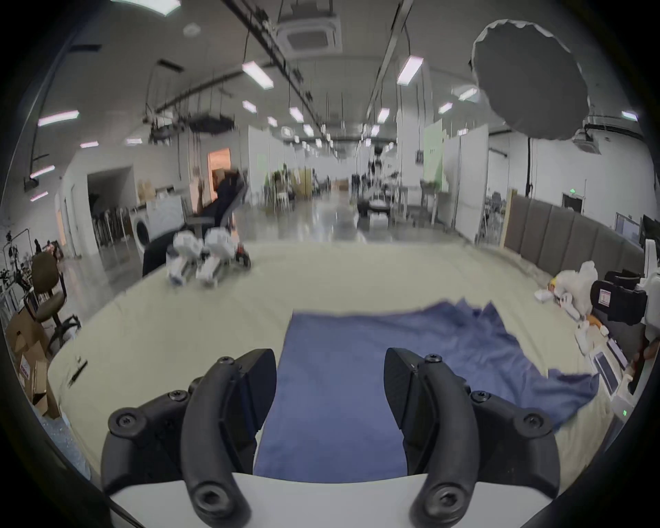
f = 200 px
How much depth separates point (313,421) from point (303,178)? (in meters)
6.18

Check whether point (467,135) lies at a greater depth than point (254,201). Yes or no?
no

How far do you reckon point (467,135) is from point (254,201)? (in meters)
6.03

Can you tell how far point (456,220) is from the camera? (in meters)
3.00

How far is point (313,421) away from point (395,337)? (in meters)
0.24

please estimate depth for point (395,337)
(in meters)
0.38

